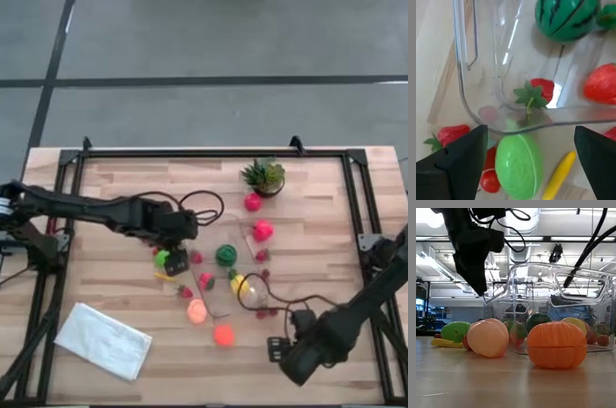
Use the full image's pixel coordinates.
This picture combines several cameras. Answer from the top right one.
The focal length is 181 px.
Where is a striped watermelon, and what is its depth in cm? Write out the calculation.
Pixel: (566, 16)
Endpoints: (536, 21), (595, 21)
Size in pixels = 595 - 536 = 59 px
Real size ≈ 5.5 cm
Distance = focal length * real size / size in pixels = 181 * 5.5 / 59 = 16.9 cm
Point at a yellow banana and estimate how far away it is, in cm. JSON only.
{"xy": [559, 175], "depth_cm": 20.8}
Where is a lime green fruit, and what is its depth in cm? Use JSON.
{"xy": [518, 166], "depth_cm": 17.5}
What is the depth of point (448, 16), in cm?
22.1
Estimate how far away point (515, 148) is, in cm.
18.1
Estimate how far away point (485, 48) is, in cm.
21.9
